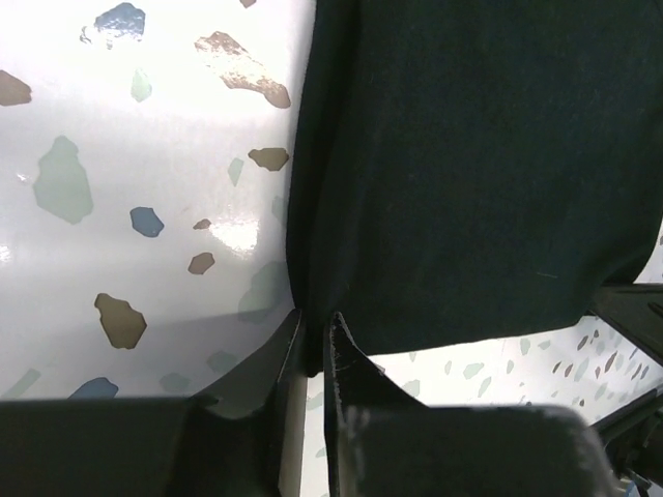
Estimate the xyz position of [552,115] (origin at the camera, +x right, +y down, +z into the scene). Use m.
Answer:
(0.103, -0.065, 0.191)

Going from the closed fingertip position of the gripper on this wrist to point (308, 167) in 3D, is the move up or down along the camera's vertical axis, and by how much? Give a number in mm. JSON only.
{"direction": "up", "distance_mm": 52}

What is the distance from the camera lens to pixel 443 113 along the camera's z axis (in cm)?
15.7

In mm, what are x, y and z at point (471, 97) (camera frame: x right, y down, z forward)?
(54, -62, 162)

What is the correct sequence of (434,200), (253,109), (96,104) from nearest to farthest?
(96,104)
(253,109)
(434,200)

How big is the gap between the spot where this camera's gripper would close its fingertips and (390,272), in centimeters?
3.6

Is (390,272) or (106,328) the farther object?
(390,272)

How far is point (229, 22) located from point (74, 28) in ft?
0.124

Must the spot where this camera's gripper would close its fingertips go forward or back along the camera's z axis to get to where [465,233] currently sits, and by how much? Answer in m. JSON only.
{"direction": "forward", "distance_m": 0.033}

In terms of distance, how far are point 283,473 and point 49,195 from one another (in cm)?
8.8

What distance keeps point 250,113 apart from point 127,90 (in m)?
0.033

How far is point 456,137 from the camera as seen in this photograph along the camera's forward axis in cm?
16.4

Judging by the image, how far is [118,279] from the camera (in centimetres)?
11.3

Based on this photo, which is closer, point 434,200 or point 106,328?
point 106,328

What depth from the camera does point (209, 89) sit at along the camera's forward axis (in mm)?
113

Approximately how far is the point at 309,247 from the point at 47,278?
3.00 inches

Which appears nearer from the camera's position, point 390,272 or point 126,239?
point 126,239

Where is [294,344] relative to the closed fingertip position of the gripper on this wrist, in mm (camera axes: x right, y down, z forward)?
(-4, 1, -39)

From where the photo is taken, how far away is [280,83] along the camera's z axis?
0.123 m

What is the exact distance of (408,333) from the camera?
0.589ft

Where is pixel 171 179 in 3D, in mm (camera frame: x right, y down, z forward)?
(-47, -20, 114)

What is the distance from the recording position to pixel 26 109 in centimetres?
9.3

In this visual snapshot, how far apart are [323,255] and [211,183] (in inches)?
1.78

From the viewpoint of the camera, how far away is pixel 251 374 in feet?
0.285

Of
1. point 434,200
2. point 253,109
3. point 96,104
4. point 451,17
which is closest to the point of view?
point 96,104

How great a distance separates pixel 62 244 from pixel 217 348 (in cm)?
5.6

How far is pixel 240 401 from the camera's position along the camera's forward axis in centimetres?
7.1
